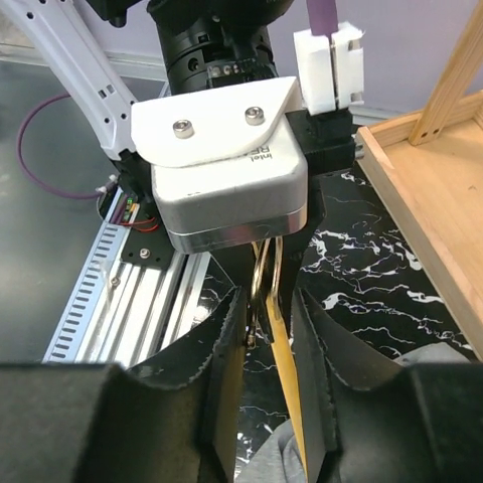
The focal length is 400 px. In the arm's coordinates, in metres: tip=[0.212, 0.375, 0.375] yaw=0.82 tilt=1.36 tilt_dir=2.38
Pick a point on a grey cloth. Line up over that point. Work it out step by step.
Grey cloth: pixel (275, 463)
Going straight down, the gripper lands at: (265, 405)
Offset right in the image ~ 0.011 m
Offset up in the image ~ -0.062 m
Image right, in the arm's axes = (cos(yaw), sin(yaw)) = (cos(0.82), sin(0.82)) = (0.682, 0.731)
Image up, in the arm's axes = (-sin(yaw), cos(yaw)) = (-0.731, 0.682)
Move = offset right * image right + offset up * image up = 0.011 * (0.682, 0.731) + (-0.062) * (-0.731, 0.682) = (0.053, -0.034) m
New position = tip + move = (0.212, 0.375) + (0.053, -0.034) = (0.265, 0.341) m
Distance to move = sqrt(0.053**2 + (-0.034)**2) = 0.063 m
Already lined up (within 0.02 m)? 0.063 >= 0.02, so no
